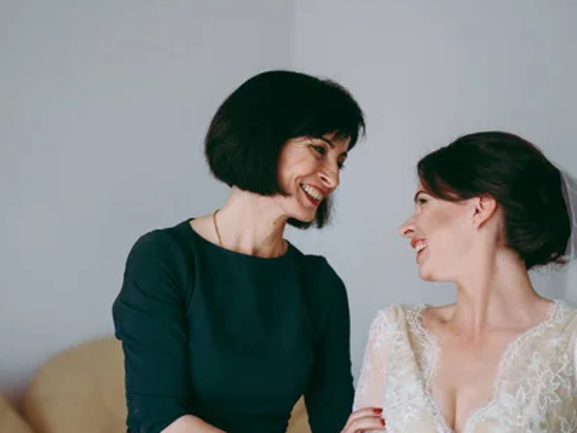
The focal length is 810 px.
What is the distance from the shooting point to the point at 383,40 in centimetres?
310

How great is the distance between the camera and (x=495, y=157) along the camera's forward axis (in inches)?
55.8

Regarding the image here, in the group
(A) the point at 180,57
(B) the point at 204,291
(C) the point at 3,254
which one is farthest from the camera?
(A) the point at 180,57

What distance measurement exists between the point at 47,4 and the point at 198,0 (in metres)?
0.64

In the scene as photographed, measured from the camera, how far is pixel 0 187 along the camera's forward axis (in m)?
2.51

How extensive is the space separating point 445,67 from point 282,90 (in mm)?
1578

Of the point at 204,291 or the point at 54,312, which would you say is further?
the point at 54,312

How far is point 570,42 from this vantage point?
2529 millimetres

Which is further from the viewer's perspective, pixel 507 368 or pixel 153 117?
pixel 153 117

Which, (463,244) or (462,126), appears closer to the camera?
(463,244)

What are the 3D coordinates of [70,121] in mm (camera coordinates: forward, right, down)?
(2668, -725, -315)

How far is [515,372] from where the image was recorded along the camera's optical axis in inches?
55.0

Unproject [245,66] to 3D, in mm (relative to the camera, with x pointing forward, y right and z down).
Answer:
(3209, -170, -595)

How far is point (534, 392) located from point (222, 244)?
1.95ft

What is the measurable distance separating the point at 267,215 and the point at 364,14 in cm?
190

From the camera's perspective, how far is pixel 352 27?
127 inches

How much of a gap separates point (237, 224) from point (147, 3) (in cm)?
164

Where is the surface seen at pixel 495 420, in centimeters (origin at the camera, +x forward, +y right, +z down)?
(137, 35, 34)

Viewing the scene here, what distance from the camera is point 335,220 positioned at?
10.8 ft

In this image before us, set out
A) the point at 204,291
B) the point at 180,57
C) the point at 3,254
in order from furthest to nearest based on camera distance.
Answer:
the point at 180,57, the point at 3,254, the point at 204,291

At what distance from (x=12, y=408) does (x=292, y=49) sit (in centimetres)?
183

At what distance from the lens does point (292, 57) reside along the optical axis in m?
3.43

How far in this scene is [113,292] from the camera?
282 centimetres
